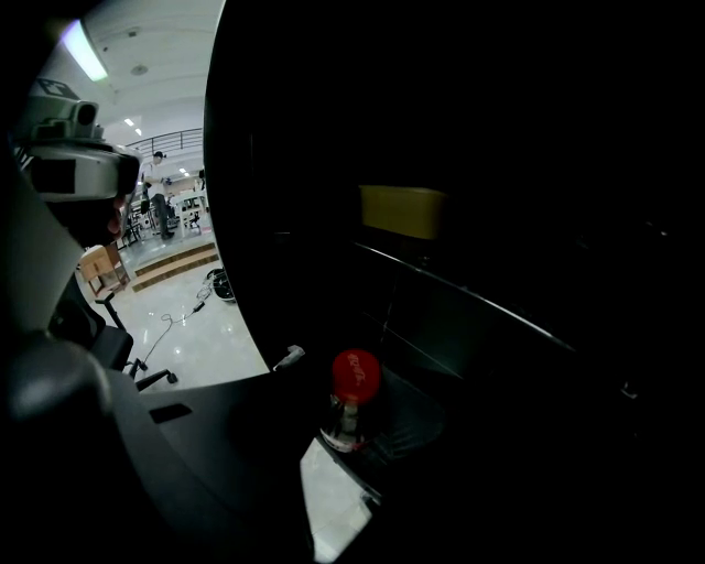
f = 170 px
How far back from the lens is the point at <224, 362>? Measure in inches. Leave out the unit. 34
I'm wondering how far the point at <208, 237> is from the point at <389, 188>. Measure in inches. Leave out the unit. 132
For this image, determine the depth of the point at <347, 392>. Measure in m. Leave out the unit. 0.09
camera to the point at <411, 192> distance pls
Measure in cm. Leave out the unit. 14
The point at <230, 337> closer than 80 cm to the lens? nope
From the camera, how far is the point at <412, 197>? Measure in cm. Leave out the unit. 14
